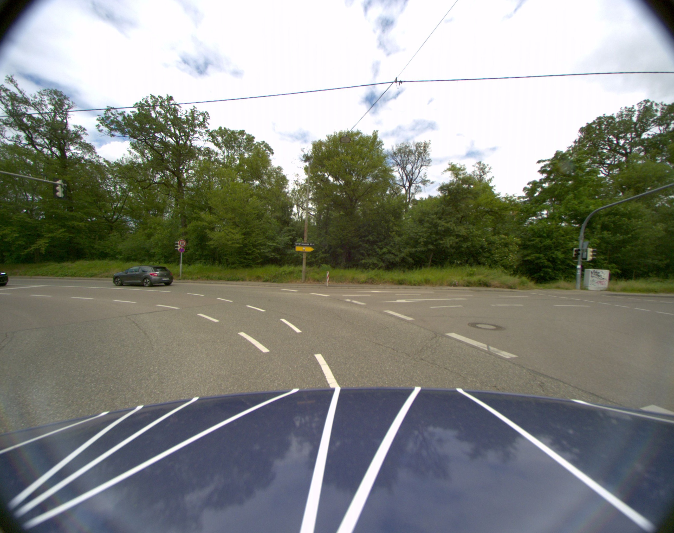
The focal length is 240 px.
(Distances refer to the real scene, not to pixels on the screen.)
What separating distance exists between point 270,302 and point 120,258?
1158 inches

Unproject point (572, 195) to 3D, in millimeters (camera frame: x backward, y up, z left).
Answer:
(-20277, 6260, -20107)

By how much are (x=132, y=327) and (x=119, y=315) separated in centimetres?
236

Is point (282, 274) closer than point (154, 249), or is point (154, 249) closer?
point (282, 274)

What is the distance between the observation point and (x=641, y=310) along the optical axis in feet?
32.5

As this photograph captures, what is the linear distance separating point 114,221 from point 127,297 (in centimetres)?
3913

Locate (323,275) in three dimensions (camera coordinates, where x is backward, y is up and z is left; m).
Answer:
(-18.82, -0.52, 1.20)

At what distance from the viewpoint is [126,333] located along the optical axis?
602 cm

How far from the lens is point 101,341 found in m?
5.41

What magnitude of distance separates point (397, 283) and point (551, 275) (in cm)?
1468

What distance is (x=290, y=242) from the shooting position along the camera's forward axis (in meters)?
24.0

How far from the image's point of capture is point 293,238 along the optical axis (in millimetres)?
25673

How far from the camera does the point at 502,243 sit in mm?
20298

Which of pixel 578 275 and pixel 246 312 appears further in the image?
pixel 578 275

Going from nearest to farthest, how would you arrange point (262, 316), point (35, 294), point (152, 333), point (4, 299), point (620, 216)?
point (152, 333)
point (262, 316)
point (4, 299)
point (35, 294)
point (620, 216)

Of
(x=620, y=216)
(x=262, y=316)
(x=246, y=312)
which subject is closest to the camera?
(x=262, y=316)

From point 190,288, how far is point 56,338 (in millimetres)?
10929

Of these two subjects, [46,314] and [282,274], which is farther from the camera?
[282,274]

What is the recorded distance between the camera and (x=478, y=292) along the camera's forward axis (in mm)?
16248

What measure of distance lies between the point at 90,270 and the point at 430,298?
30.6 metres

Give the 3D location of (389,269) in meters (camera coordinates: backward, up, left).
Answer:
(-23.84, -0.06, -5.14)

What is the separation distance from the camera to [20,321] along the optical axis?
7459 millimetres

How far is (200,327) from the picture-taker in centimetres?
655
